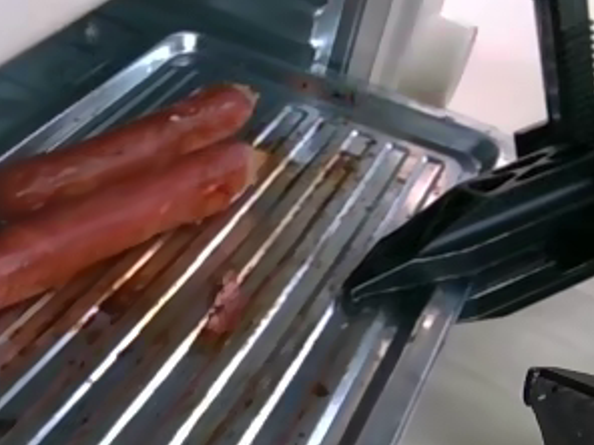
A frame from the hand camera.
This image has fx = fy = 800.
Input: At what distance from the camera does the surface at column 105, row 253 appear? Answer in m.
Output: 0.221m
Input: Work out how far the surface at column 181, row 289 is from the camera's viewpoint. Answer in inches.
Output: 8.7in
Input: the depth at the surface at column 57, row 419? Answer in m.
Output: 0.181m
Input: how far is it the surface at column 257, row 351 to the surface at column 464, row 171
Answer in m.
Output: 0.111m
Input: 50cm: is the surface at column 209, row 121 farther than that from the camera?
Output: no
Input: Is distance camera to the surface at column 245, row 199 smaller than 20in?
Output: yes
